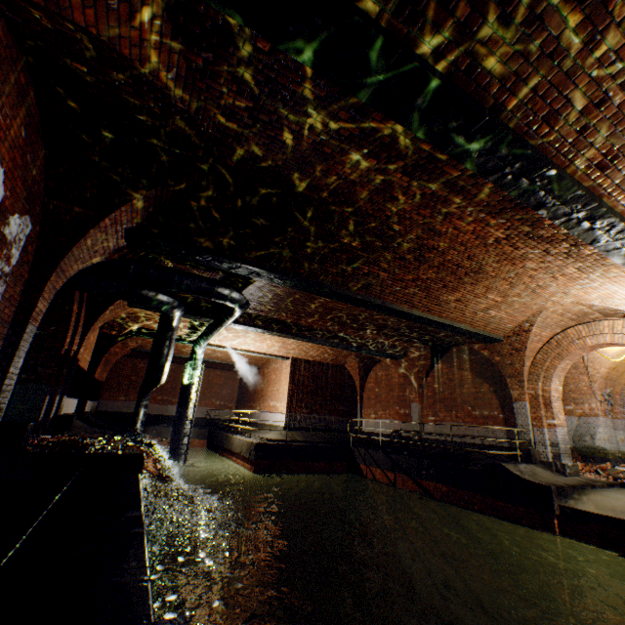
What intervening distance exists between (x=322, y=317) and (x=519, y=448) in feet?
27.3

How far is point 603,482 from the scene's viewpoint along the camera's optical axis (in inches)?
377

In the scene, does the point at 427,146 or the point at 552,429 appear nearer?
the point at 427,146

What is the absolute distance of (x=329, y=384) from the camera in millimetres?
18719

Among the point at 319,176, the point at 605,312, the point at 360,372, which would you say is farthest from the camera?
the point at 360,372

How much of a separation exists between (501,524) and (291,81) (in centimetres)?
1181

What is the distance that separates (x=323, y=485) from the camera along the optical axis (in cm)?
1461

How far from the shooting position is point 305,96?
11.6 feet

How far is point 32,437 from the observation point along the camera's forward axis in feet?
25.5

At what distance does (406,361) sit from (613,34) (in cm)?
1370

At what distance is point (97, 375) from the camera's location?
16078mm

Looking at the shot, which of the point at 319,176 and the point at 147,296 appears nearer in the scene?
the point at 319,176

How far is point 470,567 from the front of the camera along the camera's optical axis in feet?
31.3

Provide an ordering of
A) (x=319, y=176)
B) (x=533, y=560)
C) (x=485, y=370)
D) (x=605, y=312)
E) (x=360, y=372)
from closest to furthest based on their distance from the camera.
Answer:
(x=319, y=176), (x=533, y=560), (x=605, y=312), (x=485, y=370), (x=360, y=372)

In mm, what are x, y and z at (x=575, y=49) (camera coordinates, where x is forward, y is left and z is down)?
(2980, -2510, -2510)

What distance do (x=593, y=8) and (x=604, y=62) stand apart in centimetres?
58

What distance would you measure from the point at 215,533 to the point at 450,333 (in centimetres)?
1455

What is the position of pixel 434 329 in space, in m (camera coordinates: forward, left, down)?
(11.76, -4.57, 0.64)

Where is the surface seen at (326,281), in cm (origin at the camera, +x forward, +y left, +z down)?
(798, -36, -79)

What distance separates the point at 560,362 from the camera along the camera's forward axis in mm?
10625

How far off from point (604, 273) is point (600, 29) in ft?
18.7

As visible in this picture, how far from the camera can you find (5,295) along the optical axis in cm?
450

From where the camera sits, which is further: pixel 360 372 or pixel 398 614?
pixel 360 372
